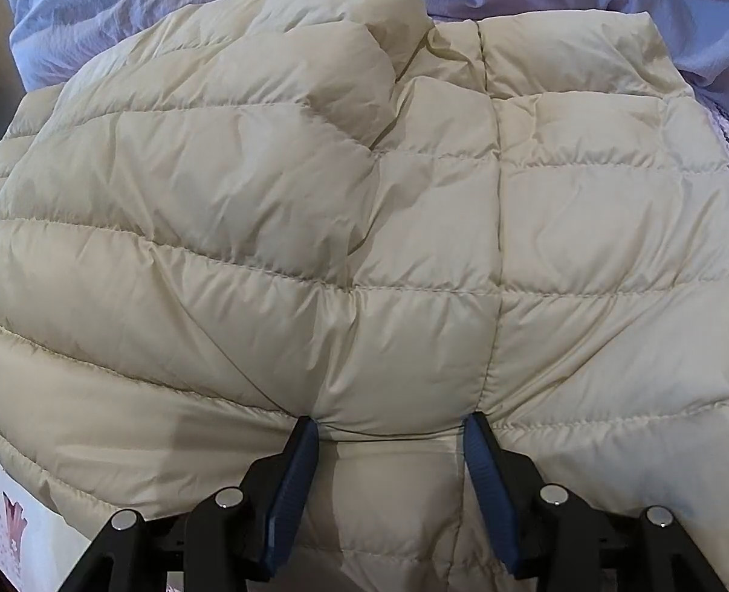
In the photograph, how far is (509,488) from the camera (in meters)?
0.070

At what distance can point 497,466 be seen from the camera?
78 mm

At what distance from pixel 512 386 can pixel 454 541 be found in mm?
48

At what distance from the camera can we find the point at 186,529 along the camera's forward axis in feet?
0.193

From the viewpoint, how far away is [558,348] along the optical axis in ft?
0.310

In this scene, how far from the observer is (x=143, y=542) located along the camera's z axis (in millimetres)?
55

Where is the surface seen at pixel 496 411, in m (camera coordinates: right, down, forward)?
(0.038, 0.033, 0.099)

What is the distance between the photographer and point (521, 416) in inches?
3.77

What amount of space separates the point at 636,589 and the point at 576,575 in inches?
0.66

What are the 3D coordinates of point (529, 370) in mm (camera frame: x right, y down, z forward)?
(46, 20, 96)

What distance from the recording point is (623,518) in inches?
2.22

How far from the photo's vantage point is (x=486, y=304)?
0.100 m

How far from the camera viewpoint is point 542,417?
0.092m

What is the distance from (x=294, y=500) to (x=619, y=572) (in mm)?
79

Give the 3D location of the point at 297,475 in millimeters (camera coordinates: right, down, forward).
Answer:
(-17, 44, 84)

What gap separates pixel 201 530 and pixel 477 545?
72mm

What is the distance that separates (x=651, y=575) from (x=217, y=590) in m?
0.077
